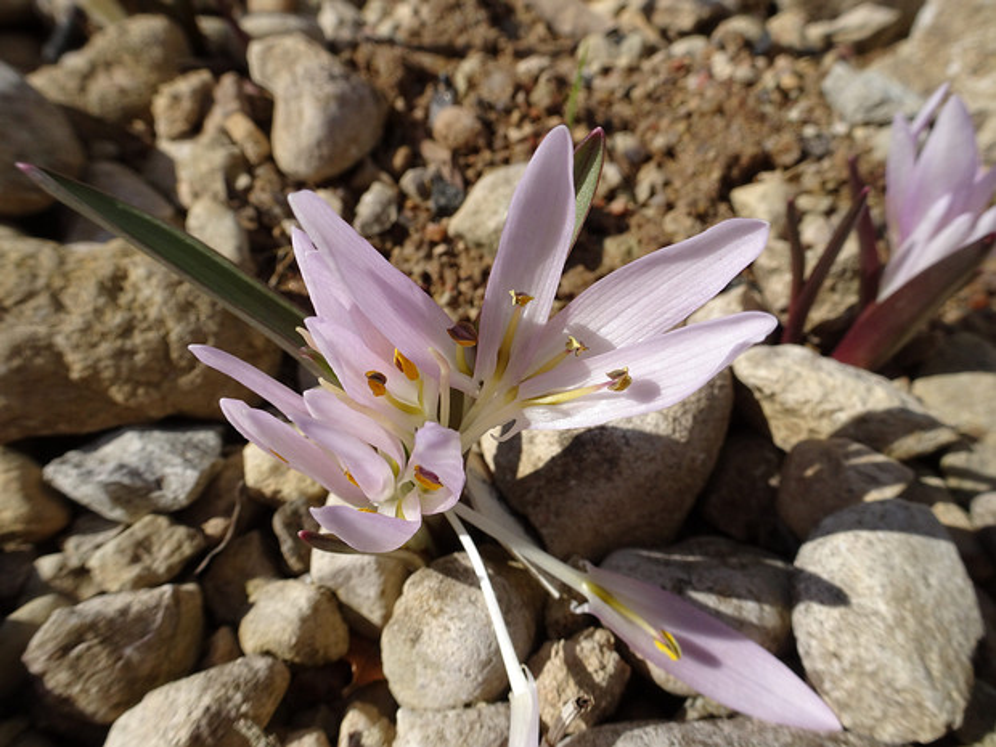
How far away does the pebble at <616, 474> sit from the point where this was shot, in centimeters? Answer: 8.2 cm.
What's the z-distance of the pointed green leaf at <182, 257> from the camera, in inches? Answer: 2.7 in.
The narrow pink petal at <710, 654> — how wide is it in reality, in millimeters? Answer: 6 mm.
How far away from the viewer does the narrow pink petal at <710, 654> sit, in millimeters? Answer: 66 mm.
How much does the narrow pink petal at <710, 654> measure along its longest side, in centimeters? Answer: 2.7 cm.
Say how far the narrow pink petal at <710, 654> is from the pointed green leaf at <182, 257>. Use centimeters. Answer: 6.2 cm.
